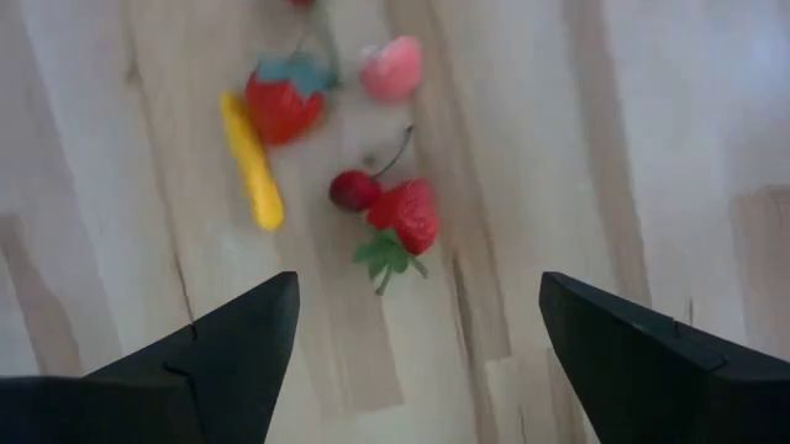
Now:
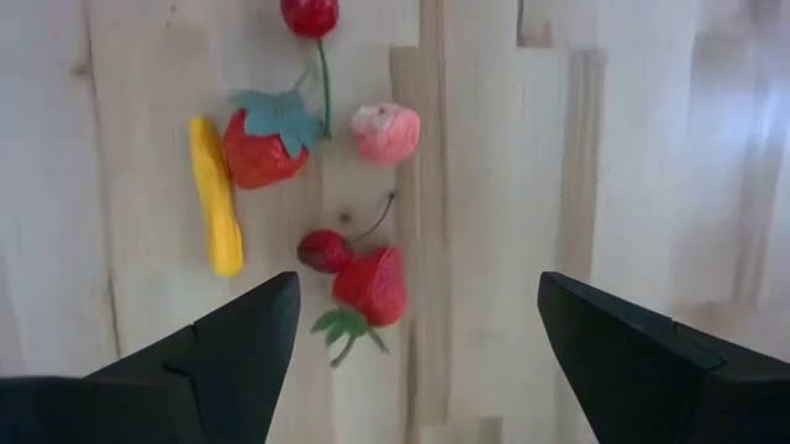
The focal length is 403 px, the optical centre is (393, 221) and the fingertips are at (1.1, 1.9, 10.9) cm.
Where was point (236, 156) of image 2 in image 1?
[258, 108]
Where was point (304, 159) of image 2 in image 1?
[318, 104]
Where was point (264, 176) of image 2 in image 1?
[286, 127]
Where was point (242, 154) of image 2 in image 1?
[263, 104]
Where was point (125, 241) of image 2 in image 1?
[181, 213]
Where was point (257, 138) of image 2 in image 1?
[270, 86]
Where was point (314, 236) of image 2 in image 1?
[341, 177]
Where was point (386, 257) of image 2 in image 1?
[413, 183]
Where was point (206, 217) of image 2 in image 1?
[245, 178]
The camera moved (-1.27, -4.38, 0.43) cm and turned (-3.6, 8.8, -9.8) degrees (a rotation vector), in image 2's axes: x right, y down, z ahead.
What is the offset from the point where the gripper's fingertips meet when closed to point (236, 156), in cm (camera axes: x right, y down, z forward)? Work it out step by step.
In image 1: (258, 108)
Lens distortion: small
Without the rotation = (258, 108) rotated by (3.6, -8.8, 9.8) degrees = (207, 43)
Parallax in y = 43 - 156 = -113 px
Pixels from centre = 43 - 221 = -178 px
Depth = (focal length · move down - pixels from centre · move ahead) / parallax = (403 · (-4.38) - (-178) · 0.43) / (-113) = (-1765.14 - (-76.54)) / (-113) = -1688.6 / (-113) = 14.9 cm
Right of the camera = (x - centre x) · depth / focal length = (236 - 393) · 14.9 / 403 = -5.8 cm
Down from the camera = (y - centre y) · depth / focal length = (156 - 221) · 14.9 / 403 = -2.4 cm
Offset = (right, down, depth) - fingertips = (-5.8, -2.4, 14.9) - (1.1, 1.9, 10.9) = (-6.9, -4.3, 4.0) cm
Would closing now pinch that exact spot? no
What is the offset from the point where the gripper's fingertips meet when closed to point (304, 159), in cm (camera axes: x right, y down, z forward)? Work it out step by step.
In image 1: (318, 104)
Lens distortion: small
Without the rotation = (318, 104) rotated by (3.6, -8.8, 9.8) degrees = (274, 54)
Parallax in y = 54 - 159 = -105 px
Pixels from centre = 54 - 221 = -167 px
Depth = (focal length · move down - pixels from centre · move ahead) / parallax = (403 · (-4.38) - (-167) · 0.43) / (-105) = (-1765.14 - (-71.81)) / (-105) = -1693.33 / (-105) = 16.1 cm
Right of the camera = (x - centre x) · depth / focal length = (304 - 393) · 16.1 / 403 = -3.6 cm
Down from the camera = (y - centre y) · depth / focal length = (159 - 221) · 16.1 / 403 = -2.5 cm
Offset = (right, down, depth) - fingertips = (-3.6, -2.5, 16.1) - (1.1, 1.9, 10.9) = (-4.7, -4.4, 5.2) cm
Would closing now pinch that exact spot? no
